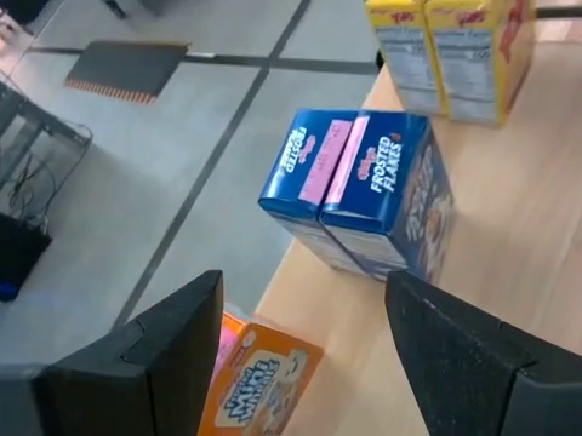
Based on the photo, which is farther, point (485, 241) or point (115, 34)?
point (115, 34)

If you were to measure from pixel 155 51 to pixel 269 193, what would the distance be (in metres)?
2.975

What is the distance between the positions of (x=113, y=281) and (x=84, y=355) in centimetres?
213.2

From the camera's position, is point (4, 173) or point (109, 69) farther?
point (109, 69)

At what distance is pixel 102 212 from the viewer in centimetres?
227.7

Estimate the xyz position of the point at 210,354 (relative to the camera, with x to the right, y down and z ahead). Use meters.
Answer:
(-0.019, 0.032, 0.090)

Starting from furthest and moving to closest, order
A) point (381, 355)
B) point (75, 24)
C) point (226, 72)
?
point (75, 24), point (226, 72), point (381, 355)

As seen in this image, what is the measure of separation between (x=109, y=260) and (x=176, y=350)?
221.3cm

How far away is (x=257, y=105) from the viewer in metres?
2.020

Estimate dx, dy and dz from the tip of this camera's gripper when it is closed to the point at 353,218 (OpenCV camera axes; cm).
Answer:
(2.6, -2.0, 9.2)

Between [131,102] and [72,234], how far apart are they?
3.216 ft

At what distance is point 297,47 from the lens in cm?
207.5

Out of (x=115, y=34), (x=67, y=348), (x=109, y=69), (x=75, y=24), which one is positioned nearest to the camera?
(x=67, y=348)

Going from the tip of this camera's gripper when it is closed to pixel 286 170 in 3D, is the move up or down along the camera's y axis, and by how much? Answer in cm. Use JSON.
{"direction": "up", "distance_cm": 4.8}

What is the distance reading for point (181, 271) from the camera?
1787mm

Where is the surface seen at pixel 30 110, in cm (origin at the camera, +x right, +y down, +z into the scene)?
(-170.2, -70.2, 247.6)

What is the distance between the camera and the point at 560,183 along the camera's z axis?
0.280 metres

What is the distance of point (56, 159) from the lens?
280.6cm

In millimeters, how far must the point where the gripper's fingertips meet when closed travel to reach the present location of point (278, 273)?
241

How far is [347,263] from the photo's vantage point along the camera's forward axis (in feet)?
0.957

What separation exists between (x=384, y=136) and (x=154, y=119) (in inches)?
96.77

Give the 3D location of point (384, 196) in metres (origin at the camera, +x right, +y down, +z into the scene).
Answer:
(0.046, -0.010, 0.196)

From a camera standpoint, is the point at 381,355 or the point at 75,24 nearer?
the point at 381,355

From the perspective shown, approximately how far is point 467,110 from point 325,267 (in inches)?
6.63

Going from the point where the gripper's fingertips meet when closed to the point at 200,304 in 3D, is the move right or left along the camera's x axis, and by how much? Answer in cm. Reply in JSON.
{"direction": "left", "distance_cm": 2.4}

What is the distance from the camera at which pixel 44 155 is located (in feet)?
9.528

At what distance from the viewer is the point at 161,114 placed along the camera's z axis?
2.403m
